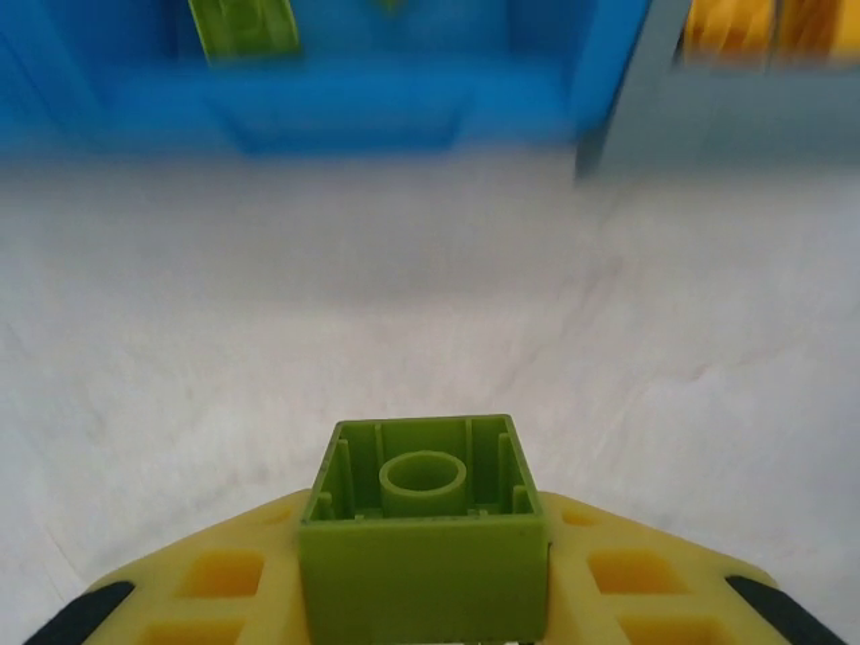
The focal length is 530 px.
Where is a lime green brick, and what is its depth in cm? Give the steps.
Position in the image: (425, 543)
Edge pixels: (298, 532), (545, 528)
Apparent size = sqrt((545 - 298)^2 + (532 - 528)^2) = 247 px
Real size ≈ 3.1 cm
Depth = focal length * real size / apparent size = 530 * 3.1 / 247 = 6.7 cm
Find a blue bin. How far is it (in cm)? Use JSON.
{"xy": [425, 74], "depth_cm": 14.9}
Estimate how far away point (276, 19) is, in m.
0.178
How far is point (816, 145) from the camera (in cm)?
16.7
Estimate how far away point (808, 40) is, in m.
0.195
